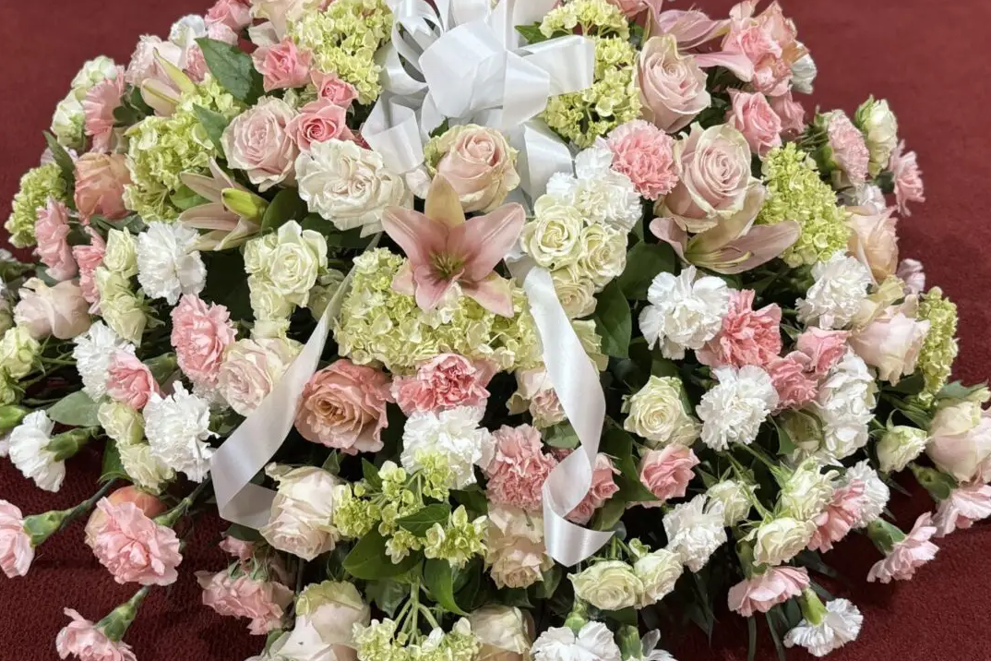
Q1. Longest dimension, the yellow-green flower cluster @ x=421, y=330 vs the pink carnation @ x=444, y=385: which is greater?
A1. The yellow-green flower cluster

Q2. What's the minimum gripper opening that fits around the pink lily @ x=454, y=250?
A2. 9 centimeters

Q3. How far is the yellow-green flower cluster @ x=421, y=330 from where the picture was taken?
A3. 99 centimeters

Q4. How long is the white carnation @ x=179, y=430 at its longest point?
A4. 6 centimeters

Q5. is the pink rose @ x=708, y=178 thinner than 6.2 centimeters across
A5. No

